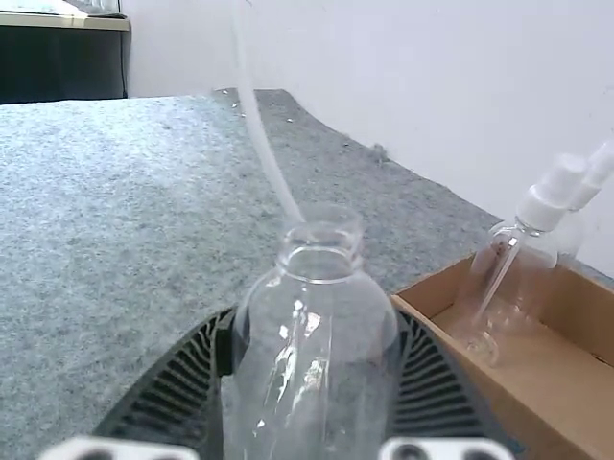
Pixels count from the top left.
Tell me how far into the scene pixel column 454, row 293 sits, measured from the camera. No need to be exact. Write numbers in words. Fourteen inches
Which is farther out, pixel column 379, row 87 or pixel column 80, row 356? Pixel column 379, row 87
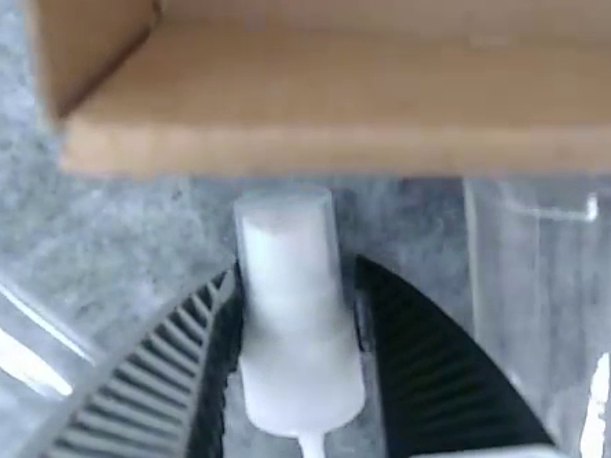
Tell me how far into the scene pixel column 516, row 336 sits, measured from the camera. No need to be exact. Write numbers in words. Five inches
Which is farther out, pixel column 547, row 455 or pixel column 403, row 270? Pixel column 403, row 270
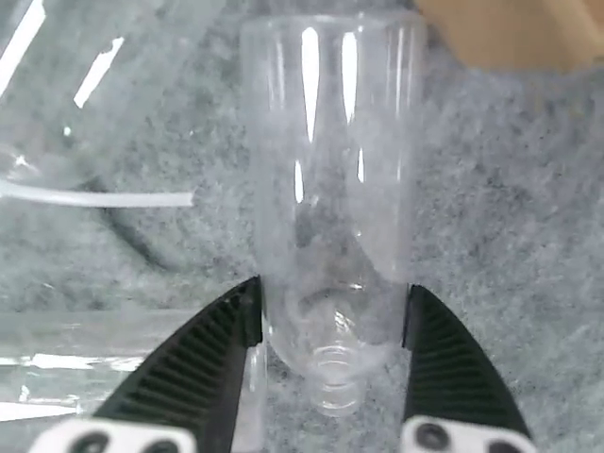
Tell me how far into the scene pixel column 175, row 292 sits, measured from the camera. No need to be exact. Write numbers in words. Six inches
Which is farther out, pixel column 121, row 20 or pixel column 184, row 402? Pixel column 121, row 20
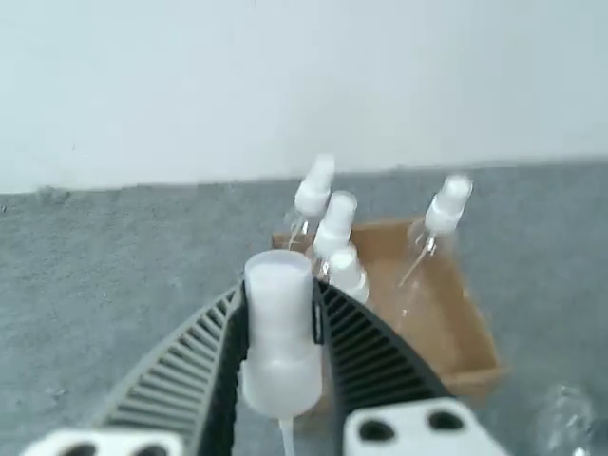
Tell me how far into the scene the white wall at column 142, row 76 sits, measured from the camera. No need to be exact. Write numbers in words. Eighteen inches
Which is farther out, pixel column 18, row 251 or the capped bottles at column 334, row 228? Pixel column 18, row 251
